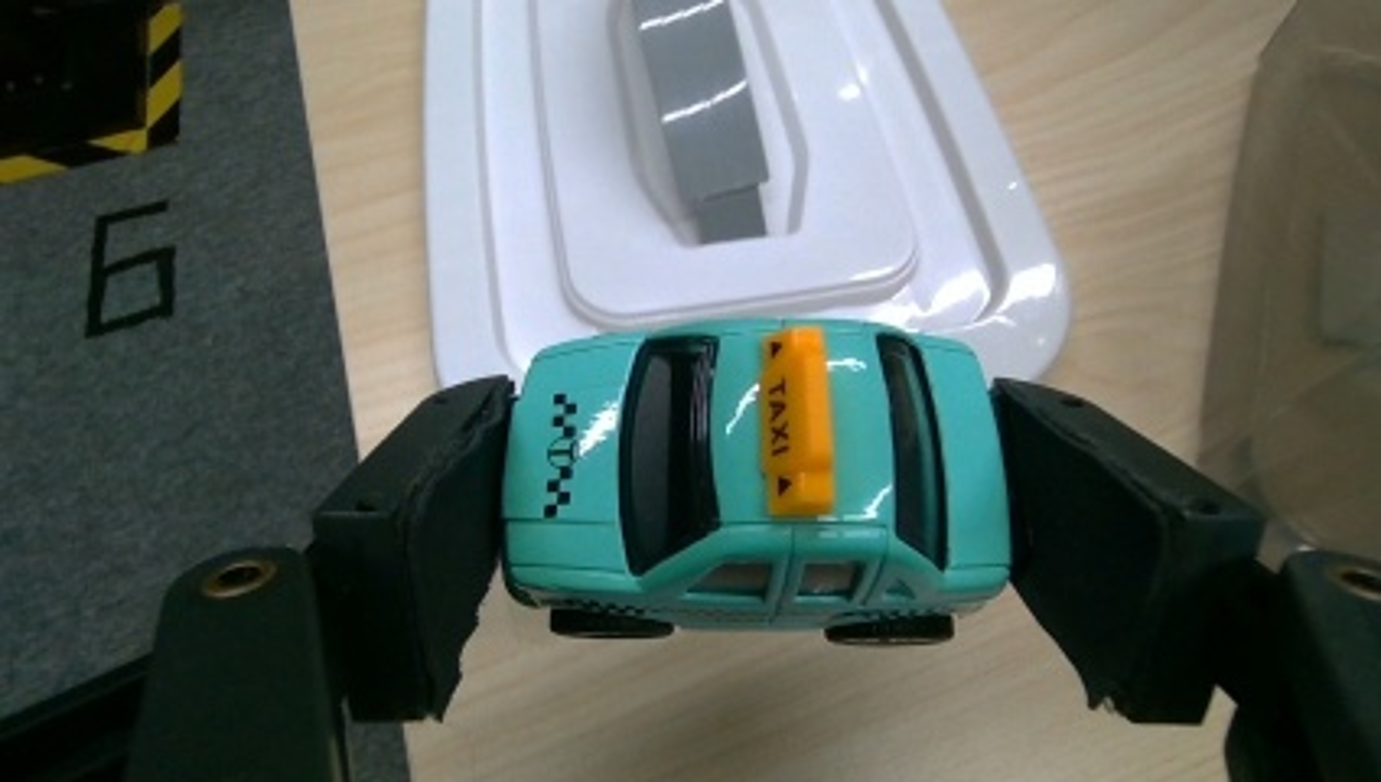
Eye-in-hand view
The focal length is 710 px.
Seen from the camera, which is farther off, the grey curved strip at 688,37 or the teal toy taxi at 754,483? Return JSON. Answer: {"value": "grey curved strip"}
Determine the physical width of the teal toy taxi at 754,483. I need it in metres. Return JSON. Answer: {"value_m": 0.038}
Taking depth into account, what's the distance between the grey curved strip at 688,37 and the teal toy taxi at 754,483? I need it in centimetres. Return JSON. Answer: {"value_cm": 14.4}
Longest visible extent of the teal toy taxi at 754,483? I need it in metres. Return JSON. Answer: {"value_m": 0.062}
